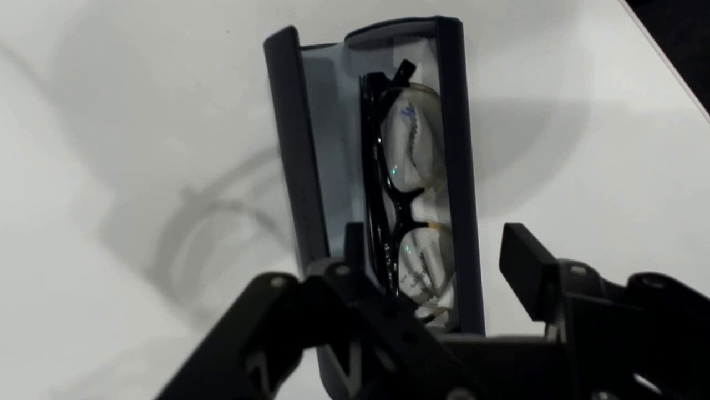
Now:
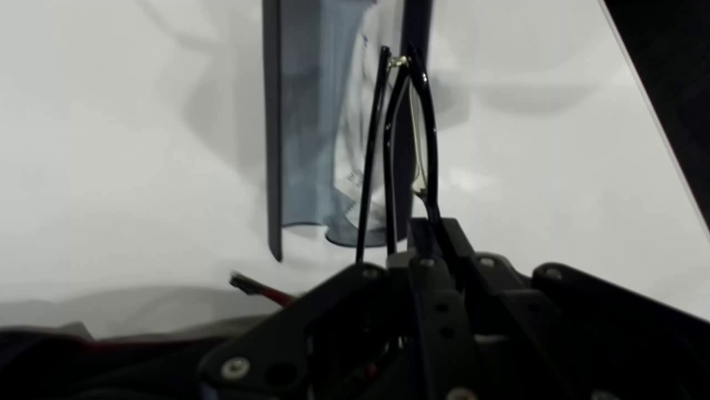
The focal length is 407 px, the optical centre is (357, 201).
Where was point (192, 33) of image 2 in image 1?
[187, 151]
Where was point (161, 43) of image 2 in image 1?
[152, 169]
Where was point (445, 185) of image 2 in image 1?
hidden
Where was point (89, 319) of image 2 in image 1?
out of view
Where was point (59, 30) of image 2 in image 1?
[25, 178]
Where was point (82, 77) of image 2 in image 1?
[60, 227]
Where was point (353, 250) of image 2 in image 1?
hidden
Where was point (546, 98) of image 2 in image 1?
[607, 145]
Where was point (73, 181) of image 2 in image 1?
[64, 351]
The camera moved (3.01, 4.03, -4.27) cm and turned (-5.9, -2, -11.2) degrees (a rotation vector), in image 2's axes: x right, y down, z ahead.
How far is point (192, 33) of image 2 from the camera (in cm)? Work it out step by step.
Match in image 1: (187, 151)
Lens distortion: small
Corrected for the turn = (187, 151) rotated by (5.9, 2, 11.2) degrees = (217, 78)
Parallax in y = 78 - 33 = 45 px
Pixels from centre = 78 - 201 = -123 px
Depth = (focal length * move down - pixels from centre * move ahead) / parallax = (407 * 4.03 - (-123) * (-4.27)) / 45 = (1640.21 - 525.21) / 45 = 1115 / 45 = 24.8 cm
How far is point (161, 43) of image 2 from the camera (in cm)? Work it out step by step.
Match in image 1: (152, 169)
Lens distortion: small
Corrected for the turn = (152, 169) rotated by (5.9, 2, 11.2) degrees = (180, 89)
Parallax in y = 89 - 43 = 46 px
Pixels from centre = 89 - 201 = -112 px
Depth = (focal length * move down - pixels from centre * move ahead) / parallax = (407 * 4.03 - (-112) * (-4.27)) / 46 = (1640.21 - 478.24) / 46 = 1161.97 / 46 = 25.3 cm
